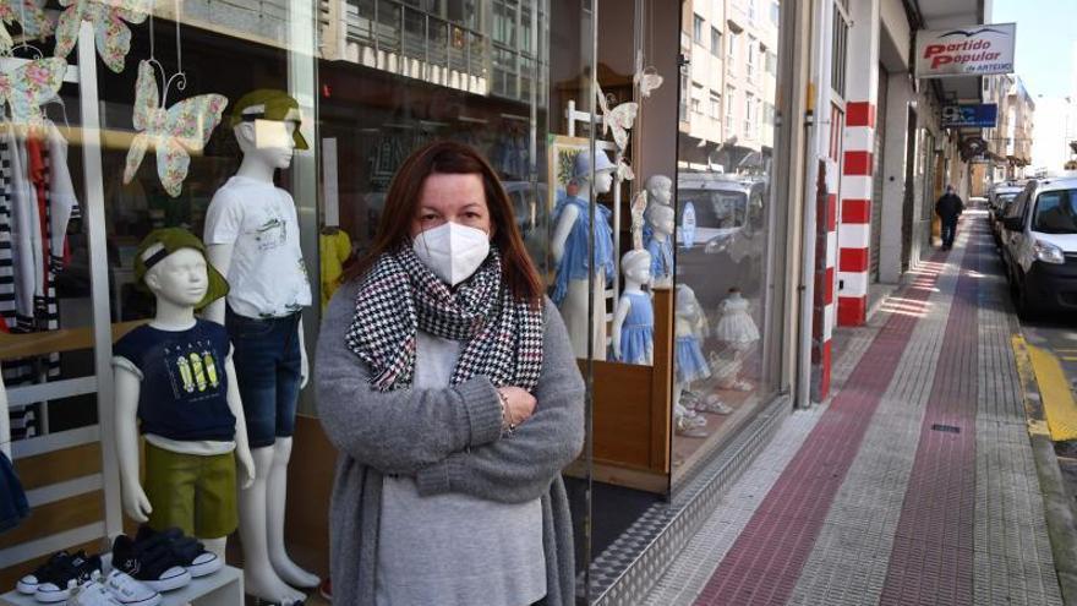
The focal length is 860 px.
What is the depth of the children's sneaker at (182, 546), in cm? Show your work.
Opposite edges: (141, 526), (217, 571)
True size across the line of sight: about 20.6 cm
Size in pixels = sqrt((217 - 141)^2 + (571 - 526)^2) = 88 px
Distance from the camera = focal length * true size / size in pixels = 860 * 20.6 / 88 = 201.3 cm
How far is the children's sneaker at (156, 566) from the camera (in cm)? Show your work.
Opposite edges: (112, 562), (185, 562)
True size across the line of sight: about 16.3 cm
Size in pixels = 185 - 112 = 73 px
Distance from the camera = focal length * true size / size in pixels = 860 * 16.3 / 73 = 192.0 cm
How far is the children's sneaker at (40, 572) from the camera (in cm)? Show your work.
Opposite edges: (19, 593), (68, 551)
True size across the line of sight: about 13.5 cm
Size in pixels = sqrt((68 - 19)^2 + (593 - 551)^2) = 65 px
Distance from the camera = focal length * true size / size in pixels = 860 * 13.5 / 65 = 178.6 cm
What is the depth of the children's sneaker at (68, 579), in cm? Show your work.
Opposite edges: (35, 599), (98, 555)
True size across the line of sight: about 16.5 cm
Size in pixels = sqrt((98 - 35)^2 + (599 - 555)^2) = 77 px
Distance from the camera = focal length * true size / size in pixels = 860 * 16.5 / 77 = 184.3 cm
